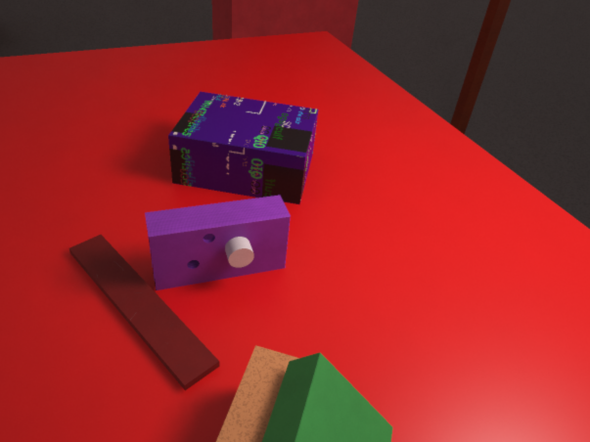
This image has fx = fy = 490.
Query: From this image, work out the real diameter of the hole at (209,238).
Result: 1.1 cm
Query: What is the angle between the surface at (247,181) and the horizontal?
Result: 90°
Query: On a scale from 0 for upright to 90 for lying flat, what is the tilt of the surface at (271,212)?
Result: 90°
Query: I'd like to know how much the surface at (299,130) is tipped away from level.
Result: 0°
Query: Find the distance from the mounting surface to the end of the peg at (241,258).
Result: 1.5 cm
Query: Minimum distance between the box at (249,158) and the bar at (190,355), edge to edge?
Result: 11.3 cm
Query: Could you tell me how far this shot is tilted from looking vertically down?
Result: 50°
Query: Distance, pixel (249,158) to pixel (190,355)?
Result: 22.6 cm
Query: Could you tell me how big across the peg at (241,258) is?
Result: 2.3 cm
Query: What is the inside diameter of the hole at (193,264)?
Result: 1.1 cm
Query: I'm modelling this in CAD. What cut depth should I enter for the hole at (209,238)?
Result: 0.4 cm
